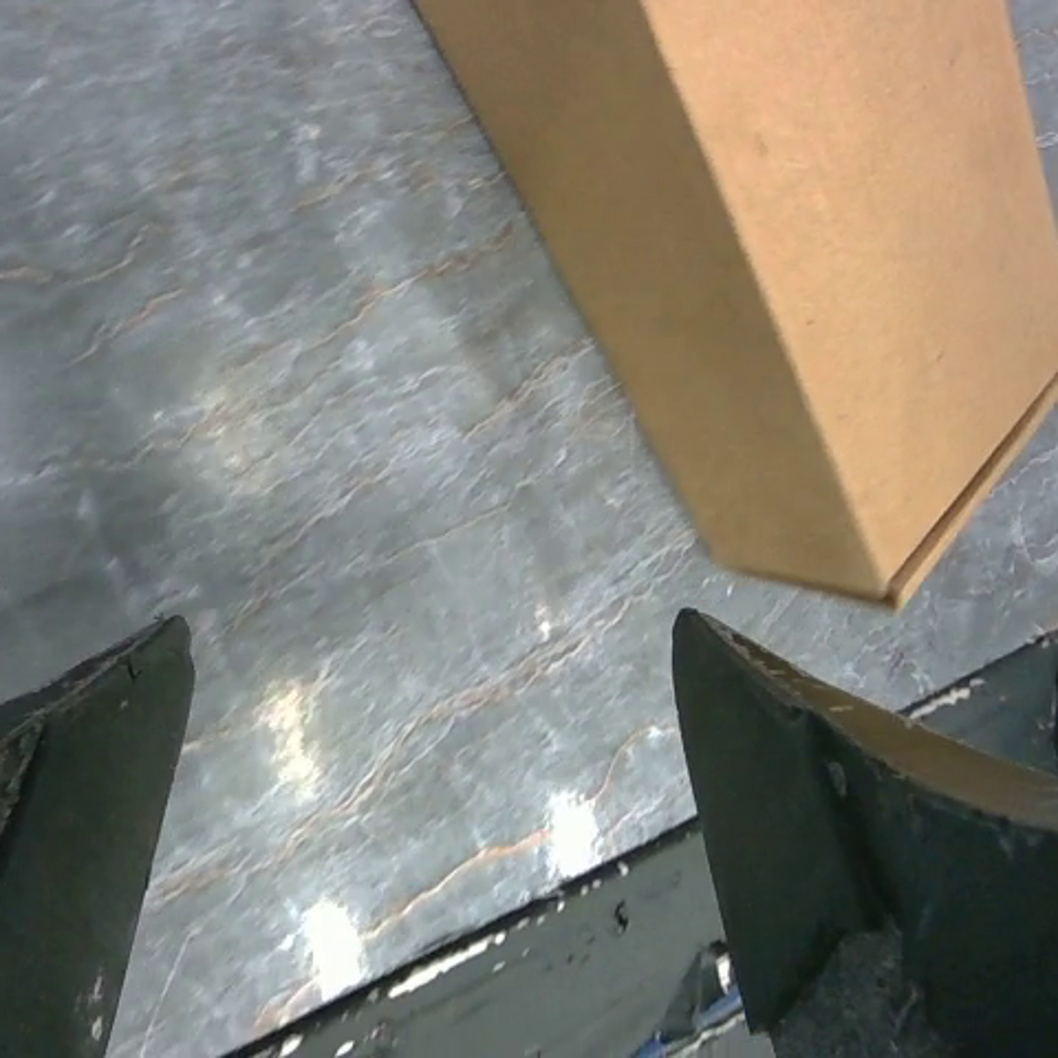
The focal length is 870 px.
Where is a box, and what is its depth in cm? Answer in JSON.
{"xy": [787, 197], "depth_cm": 15.3}
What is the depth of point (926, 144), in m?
0.170
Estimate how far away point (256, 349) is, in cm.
16.3
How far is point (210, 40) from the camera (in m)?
0.151
